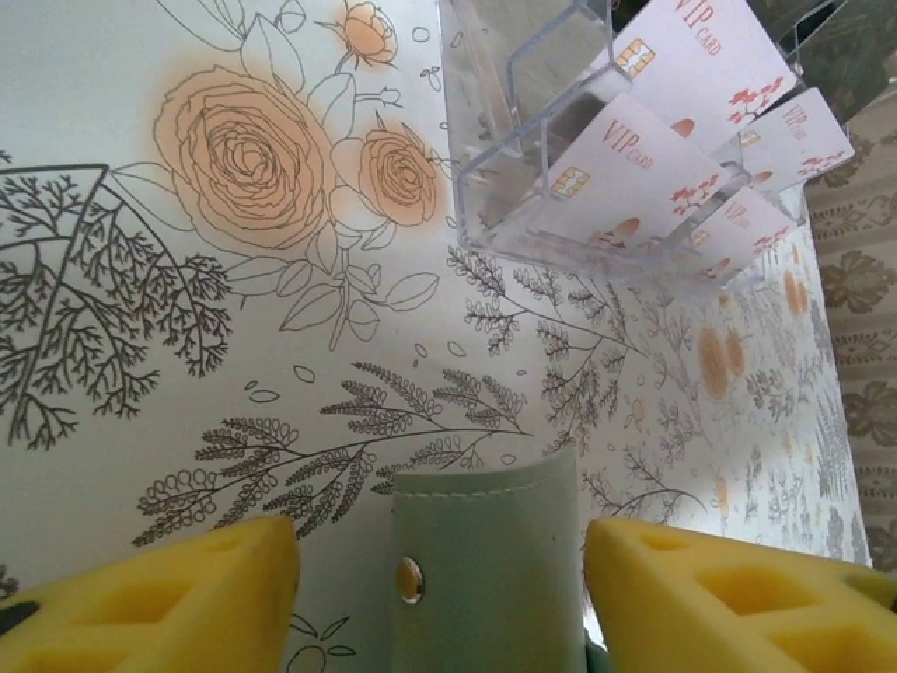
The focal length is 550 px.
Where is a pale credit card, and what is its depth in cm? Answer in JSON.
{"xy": [627, 182], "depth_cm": 16.9}
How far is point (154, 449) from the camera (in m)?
0.09
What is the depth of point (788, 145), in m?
0.22
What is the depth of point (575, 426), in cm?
18.8
